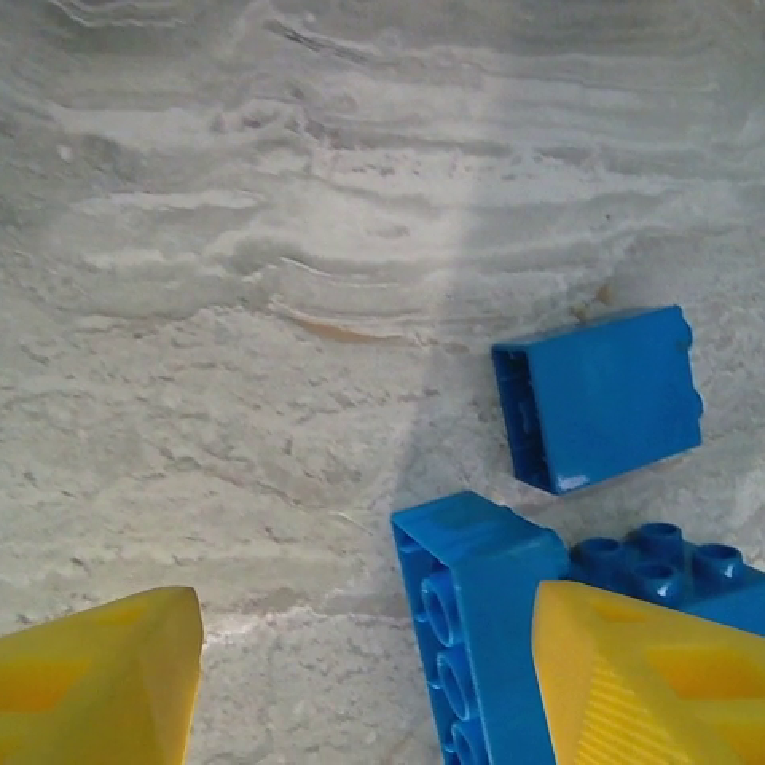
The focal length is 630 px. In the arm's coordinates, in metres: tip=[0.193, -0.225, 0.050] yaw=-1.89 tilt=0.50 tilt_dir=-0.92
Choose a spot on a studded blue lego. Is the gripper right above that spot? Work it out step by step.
Studded blue lego: pixel (676, 571)
Spot straight below the gripper: (310, 546)
Error right in the picture ≈ 0.070 m
Error up in the picture ≈ -0.005 m
Picture right, in the arm's axes = (cos(yaw), sin(yaw)) = (cos(-1.89), sin(-1.89)) = (-0.314, -0.949)
Picture up, in the arm's axes = (-sin(yaw), cos(yaw)) = (0.949, -0.314)
Move = error right × picture right + error up × picture up = 0.070 × (-0.314, -0.949) + (-0.005) × (0.949, -0.314) = (-0.027, -0.065) m
Target = tip + move = (0.193, -0.225) + (-0.027, -0.065) = (0.166, -0.290) m
Distance to move = √((-0.027)² + (-0.065)²) = 0.070 m
Lined up (within 0.02 m)? 0.070 ≥ 0.02, so no
